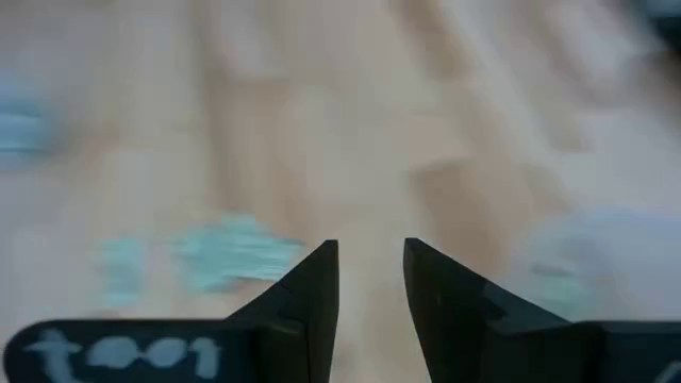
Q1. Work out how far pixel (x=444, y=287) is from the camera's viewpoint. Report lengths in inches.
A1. around 2.9 in

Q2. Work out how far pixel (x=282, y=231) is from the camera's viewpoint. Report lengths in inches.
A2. around 11.1 in

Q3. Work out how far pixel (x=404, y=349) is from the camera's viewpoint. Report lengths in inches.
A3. around 9.3 in

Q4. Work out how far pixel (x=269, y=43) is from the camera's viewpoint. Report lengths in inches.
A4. around 14.0 in

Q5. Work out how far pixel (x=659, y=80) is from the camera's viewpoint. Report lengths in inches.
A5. around 10.8 in

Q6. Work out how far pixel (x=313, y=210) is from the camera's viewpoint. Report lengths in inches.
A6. around 11.2 in

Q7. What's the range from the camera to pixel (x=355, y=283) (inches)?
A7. around 10.2 in

